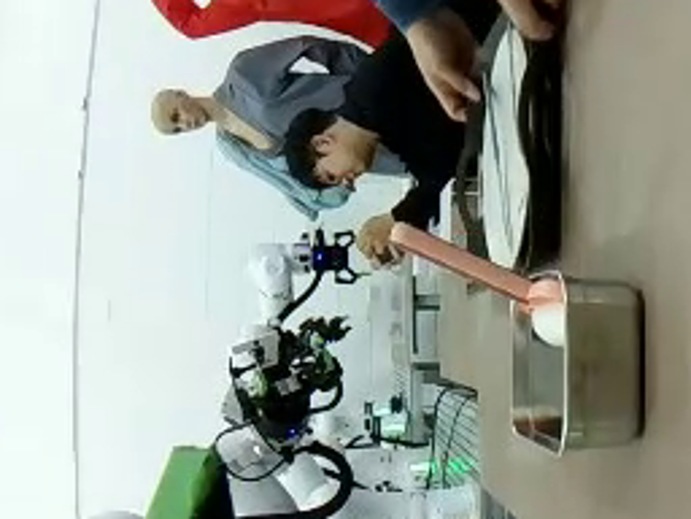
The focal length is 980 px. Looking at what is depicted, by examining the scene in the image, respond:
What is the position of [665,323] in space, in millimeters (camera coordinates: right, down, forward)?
(198, 41, 586)

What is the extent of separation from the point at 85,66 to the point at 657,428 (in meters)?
4.62

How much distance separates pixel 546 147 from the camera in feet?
2.88

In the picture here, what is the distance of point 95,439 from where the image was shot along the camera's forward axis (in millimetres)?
4825

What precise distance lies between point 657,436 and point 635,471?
4.9cm

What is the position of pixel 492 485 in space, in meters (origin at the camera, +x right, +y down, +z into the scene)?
(0.171, 0.272, 1.146)

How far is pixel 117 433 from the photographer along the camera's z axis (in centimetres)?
483.6

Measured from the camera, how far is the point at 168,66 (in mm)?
4839

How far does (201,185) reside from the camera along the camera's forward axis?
4.87 meters

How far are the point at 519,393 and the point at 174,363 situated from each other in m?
4.22

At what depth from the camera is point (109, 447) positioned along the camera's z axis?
4835 mm

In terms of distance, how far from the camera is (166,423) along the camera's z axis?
15.947 ft

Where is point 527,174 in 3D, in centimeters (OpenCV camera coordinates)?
(16.6, -7.8, 88.4)

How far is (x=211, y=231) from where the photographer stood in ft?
15.97

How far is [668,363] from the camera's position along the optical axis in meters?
0.58
